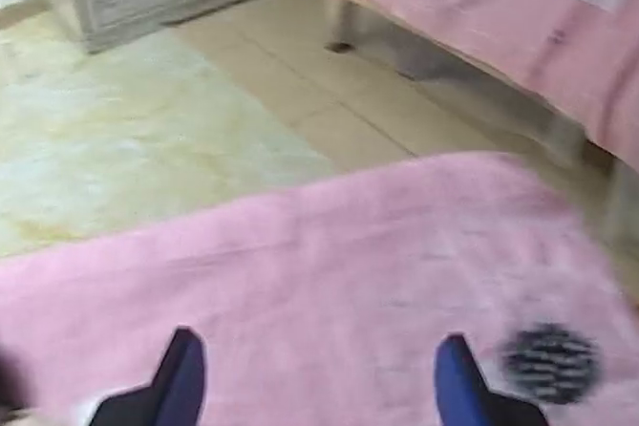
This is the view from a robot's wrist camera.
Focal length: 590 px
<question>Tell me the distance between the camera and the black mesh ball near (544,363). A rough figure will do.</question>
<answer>0.28 m</answer>
